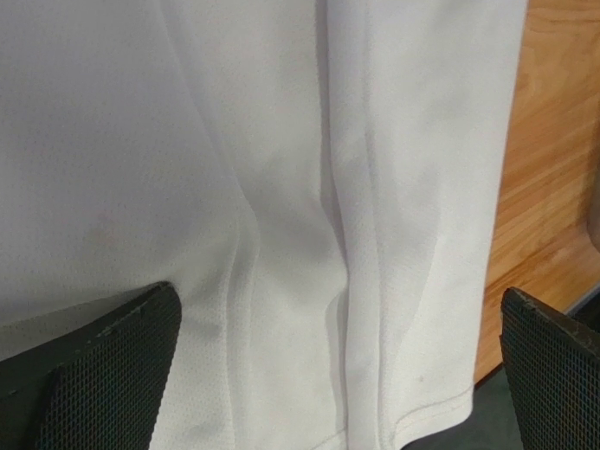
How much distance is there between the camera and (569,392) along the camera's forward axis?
0.100 meters

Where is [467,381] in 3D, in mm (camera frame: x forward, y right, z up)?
(290, 89, -82)

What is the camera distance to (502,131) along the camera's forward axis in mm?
231

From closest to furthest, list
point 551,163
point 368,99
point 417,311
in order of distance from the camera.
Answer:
point 368,99
point 417,311
point 551,163

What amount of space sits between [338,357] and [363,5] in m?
0.128

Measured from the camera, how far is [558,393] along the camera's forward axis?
0.345 ft

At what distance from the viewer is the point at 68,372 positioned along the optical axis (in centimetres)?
9.4

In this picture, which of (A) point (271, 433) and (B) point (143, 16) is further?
(A) point (271, 433)

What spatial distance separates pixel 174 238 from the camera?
5.92 inches

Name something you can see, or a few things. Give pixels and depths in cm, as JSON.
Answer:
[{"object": "hem", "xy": [389, 445], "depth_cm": 25.5}]

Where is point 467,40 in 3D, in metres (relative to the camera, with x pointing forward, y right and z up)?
(0.196, 0.059, 0.066)

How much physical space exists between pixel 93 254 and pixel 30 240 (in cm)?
1.5

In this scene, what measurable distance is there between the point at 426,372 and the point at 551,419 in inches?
6.20

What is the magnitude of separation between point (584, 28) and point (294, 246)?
0.593ft

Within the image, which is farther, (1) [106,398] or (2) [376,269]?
(2) [376,269]

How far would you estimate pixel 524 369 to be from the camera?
0.410ft

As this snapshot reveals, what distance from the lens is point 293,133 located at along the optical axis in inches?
6.43

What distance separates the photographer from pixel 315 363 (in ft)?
0.684
